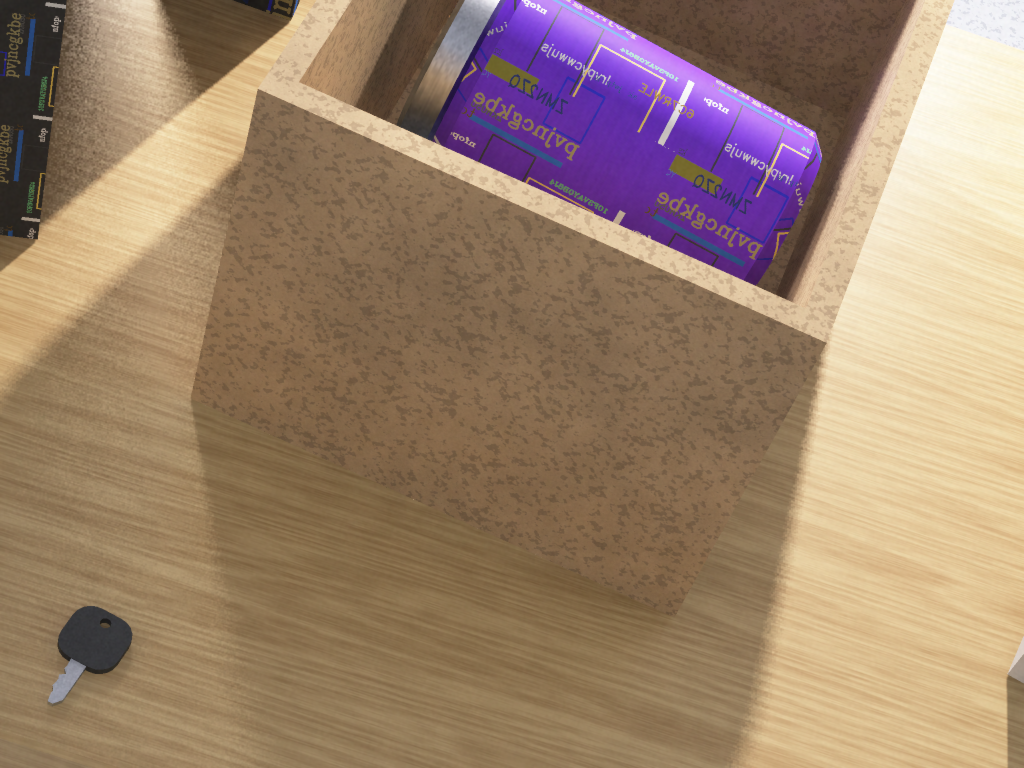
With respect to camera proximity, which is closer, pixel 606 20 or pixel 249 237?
pixel 249 237

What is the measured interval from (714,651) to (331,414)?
0.167m

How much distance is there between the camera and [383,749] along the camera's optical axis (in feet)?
2.693

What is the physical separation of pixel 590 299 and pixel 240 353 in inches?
5.99

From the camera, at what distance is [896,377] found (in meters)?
0.982

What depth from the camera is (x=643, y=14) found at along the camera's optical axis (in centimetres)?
106.3

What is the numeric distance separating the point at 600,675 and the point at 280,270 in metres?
0.189

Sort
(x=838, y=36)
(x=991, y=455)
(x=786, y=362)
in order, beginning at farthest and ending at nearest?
1. (x=838, y=36)
2. (x=991, y=455)
3. (x=786, y=362)

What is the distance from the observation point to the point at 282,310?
835mm

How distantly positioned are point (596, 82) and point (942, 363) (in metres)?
0.226

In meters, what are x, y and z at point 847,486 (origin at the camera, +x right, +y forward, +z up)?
(0.134, 0.941, -0.041)

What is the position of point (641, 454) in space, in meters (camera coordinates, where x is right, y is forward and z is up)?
(0.045, 0.823, -0.025)

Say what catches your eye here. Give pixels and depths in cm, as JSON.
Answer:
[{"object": "jar", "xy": [616, 129], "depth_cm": 85.7}]

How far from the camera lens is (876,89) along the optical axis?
3.027 ft

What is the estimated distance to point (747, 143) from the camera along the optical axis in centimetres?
86.3

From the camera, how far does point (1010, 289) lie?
102.9 centimetres

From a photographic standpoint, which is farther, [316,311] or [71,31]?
[71,31]

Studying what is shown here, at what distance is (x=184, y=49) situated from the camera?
99.9cm
